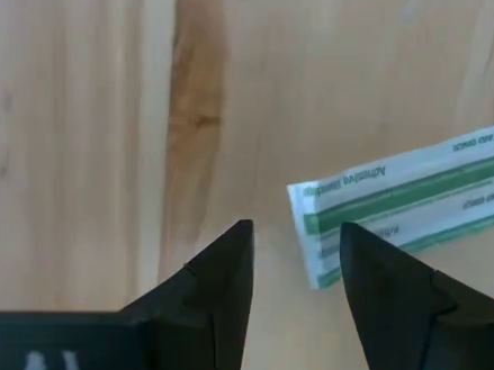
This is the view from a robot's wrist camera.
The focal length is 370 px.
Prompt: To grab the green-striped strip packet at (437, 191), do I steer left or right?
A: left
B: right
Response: B

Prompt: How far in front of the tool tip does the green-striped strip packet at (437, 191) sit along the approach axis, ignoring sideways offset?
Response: 12 mm

